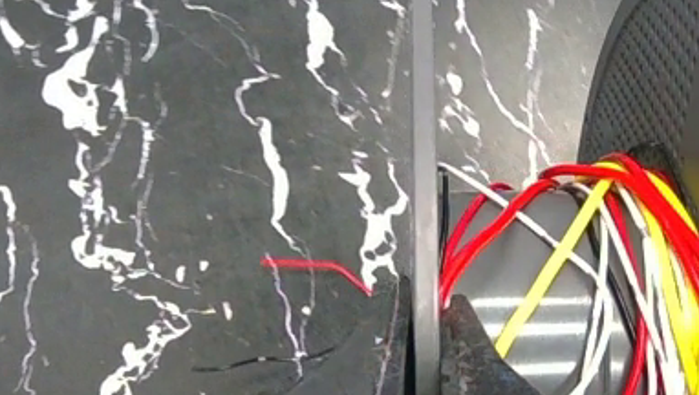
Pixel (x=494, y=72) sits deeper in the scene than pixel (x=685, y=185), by 190 millimeters.
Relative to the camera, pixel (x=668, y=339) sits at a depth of 153 millimeters.
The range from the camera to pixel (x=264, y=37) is 384 millimeters.
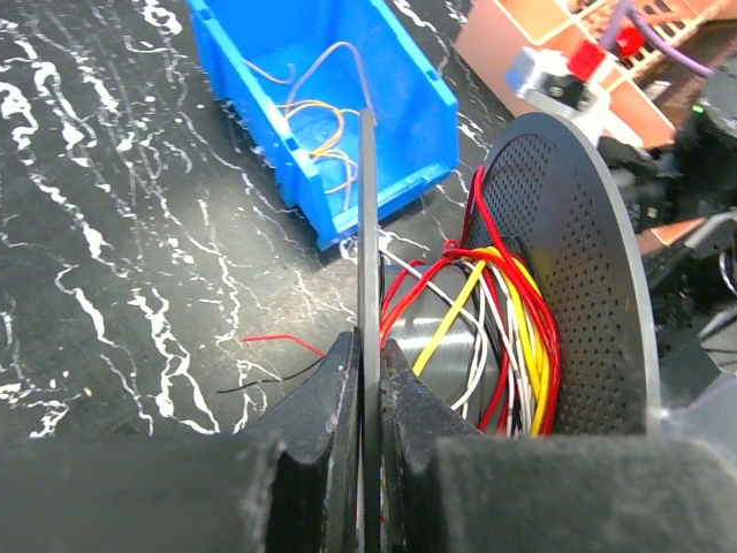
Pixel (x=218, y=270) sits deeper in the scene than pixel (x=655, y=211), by 139 millimeters.
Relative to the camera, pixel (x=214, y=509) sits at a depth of 31 millimeters.
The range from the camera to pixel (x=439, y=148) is 471 millimeters.
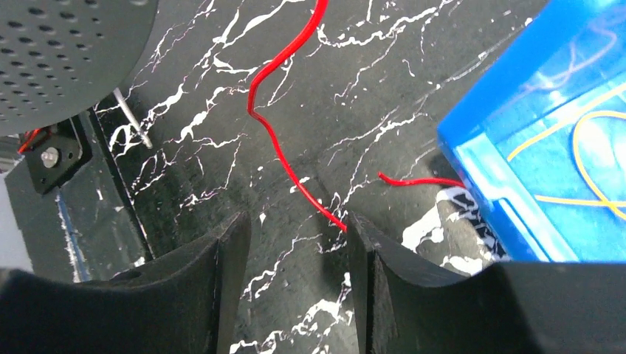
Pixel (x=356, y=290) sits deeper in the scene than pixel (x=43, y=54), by 52 millimeters.
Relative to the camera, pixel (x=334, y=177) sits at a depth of 207 millimeters.
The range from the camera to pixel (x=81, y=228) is 285 millimeters.
